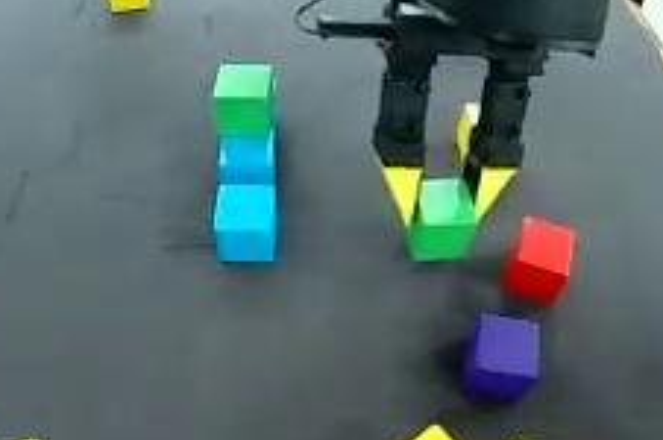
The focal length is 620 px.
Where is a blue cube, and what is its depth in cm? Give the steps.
Position in the image: (244, 206)
Edges: (244, 186), (244, 262)
Size in pixels = 262 − 186 = 76 px
Actual size ≈ 4.0 cm
Depth = focal length × actual size / size in pixels = 620 × 4.0 / 76 = 32.6 cm
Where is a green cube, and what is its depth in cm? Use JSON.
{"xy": [244, 83], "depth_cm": 33.4}
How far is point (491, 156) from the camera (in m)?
0.292
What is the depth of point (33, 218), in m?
0.360
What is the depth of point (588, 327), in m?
0.302
